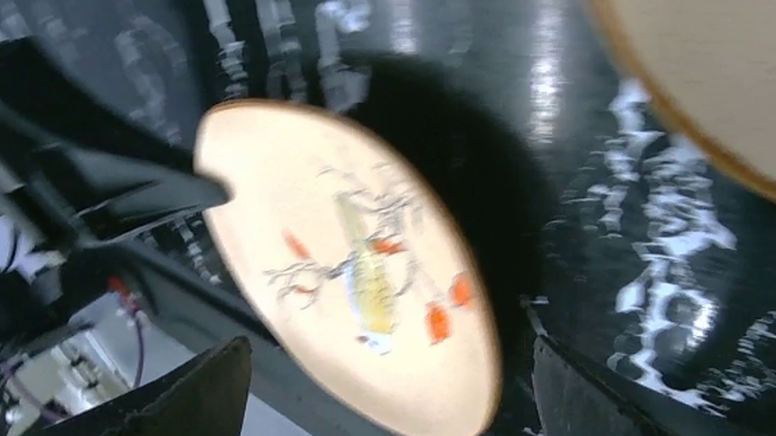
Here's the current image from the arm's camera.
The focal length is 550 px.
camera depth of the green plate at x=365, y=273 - can't see any green plate
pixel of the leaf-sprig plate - x=365, y=272
